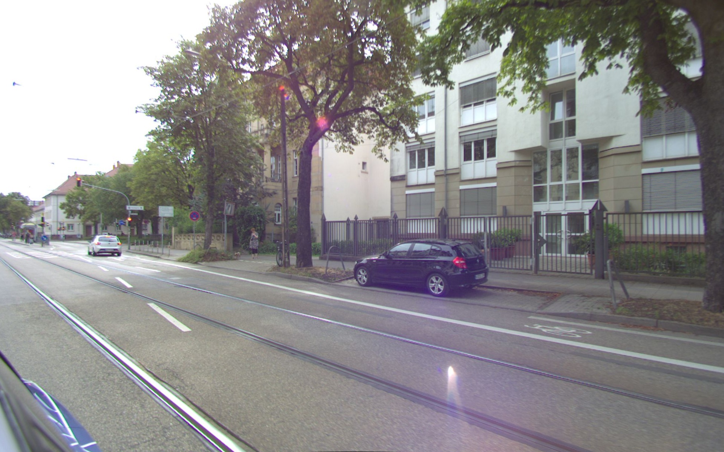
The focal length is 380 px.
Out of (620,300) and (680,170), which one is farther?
(680,170)

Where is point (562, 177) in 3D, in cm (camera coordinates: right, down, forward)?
(1000, -222, 1827)

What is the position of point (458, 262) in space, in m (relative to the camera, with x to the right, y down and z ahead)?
(2.53, 0.91, 9.31)

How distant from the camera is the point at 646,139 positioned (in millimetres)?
15462

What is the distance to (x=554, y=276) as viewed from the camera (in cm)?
1225

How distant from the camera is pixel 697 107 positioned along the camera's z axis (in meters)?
6.62

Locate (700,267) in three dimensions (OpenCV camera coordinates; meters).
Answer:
(11.35, 1.39, 12.40)

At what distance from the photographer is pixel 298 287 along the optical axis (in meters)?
11.8

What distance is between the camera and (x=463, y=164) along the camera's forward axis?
69.5ft

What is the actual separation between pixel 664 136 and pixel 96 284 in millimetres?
21490

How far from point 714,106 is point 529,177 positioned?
12815mm

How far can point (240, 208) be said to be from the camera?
92.1 ft

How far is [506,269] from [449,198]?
8479 mm

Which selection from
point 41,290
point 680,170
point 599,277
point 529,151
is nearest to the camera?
point 41,290

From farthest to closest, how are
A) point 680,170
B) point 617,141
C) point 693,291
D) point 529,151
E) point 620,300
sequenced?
point 529,151 > point 617,141 > point 680,170 > point 693,291 > point 620,300

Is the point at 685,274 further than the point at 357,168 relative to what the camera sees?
No

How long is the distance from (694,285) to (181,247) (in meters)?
33.8

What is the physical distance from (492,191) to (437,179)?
11.2 ft

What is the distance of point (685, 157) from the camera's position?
14.6 m

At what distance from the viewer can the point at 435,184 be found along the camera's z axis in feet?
72.7

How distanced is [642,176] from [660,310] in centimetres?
1106

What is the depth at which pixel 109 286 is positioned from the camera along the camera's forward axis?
37.0ft

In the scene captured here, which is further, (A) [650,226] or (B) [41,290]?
(A) [650,226]
